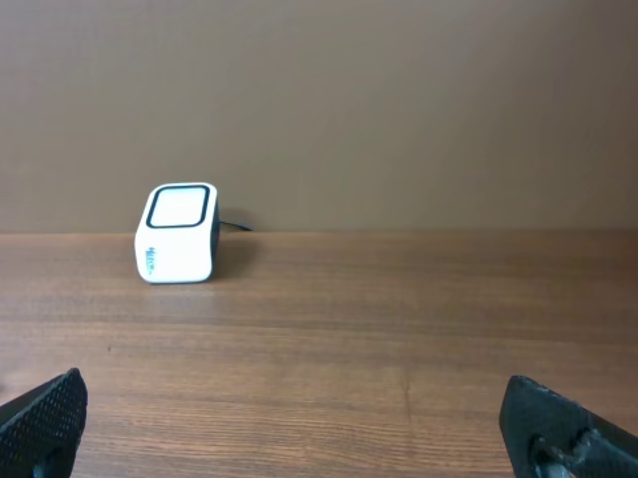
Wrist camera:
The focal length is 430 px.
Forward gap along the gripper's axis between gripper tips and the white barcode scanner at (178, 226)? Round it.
40cm.
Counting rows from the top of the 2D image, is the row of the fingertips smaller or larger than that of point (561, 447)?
Smaller.
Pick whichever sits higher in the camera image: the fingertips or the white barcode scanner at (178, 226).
The white barcode scanner at (178, 226).
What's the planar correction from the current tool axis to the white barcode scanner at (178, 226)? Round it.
Left 14cm; down 13cm.
